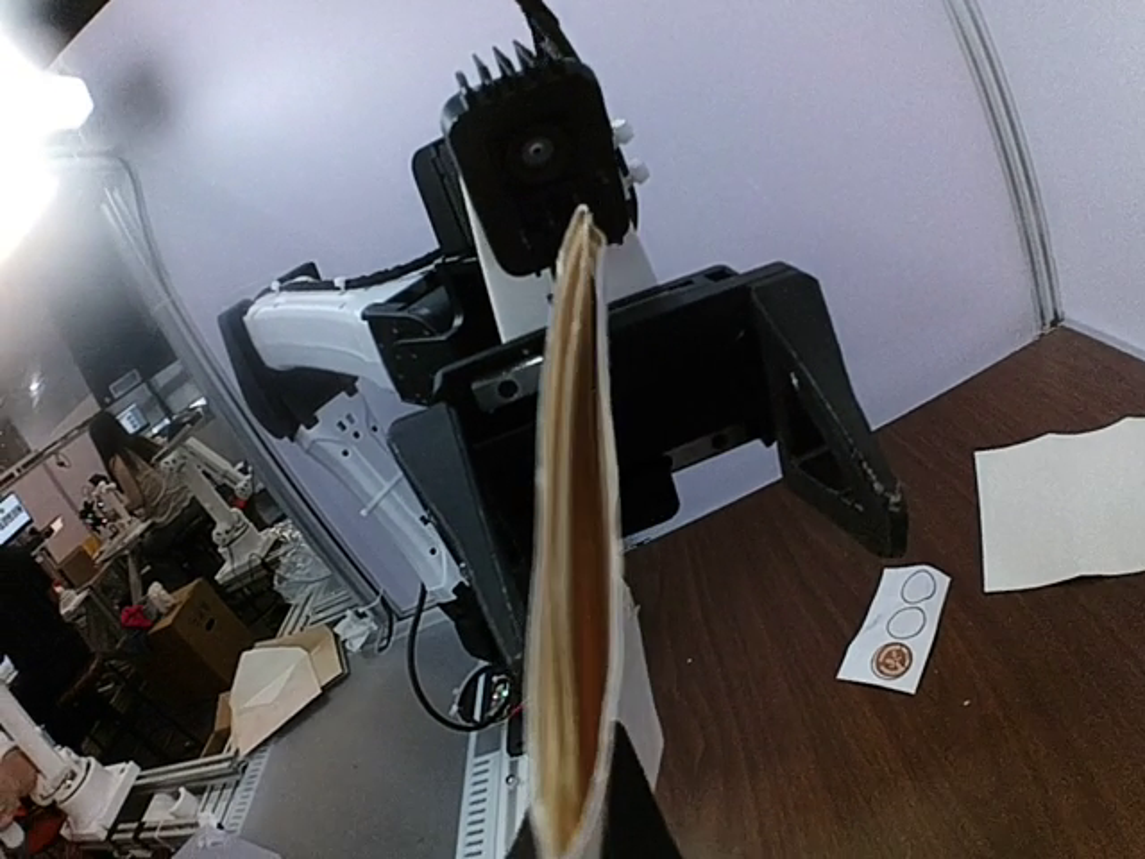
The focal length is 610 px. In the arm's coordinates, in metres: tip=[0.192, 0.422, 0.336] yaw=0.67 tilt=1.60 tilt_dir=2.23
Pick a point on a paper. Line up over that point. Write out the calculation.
Paper: at (888, 652)
Spot straight below the gripper: below the picture
Gap right in the picture ≈ 0.106 m
Gap up in the picture ≈ 0.245 m
Picture right, in the arm's axes = (cos(yaw), sin(yaw)) = (cos(0.67), sin(0.67)) = (0.784, 0.621)
Picture up, in the arm's axes = (-sin(yaw), cos(yaw)) = (-0.621, 0.784)
Move = gap right × picture right + gap up × picture up = 0.106 × (0.784, 0.621) + 0.245 × (-0.621, 0.784) = (-0.069, 0.258) m
Goal = tip + move = (0.192, 0.422) + (-0.069, 0.258) = (0.123, 0.680) m
Distance to move = √((-0.069)² + 0.258²) = 0.267 m
Lined up to begin with (within 0.02 m)? 0.267 ≥ 0.02, so no
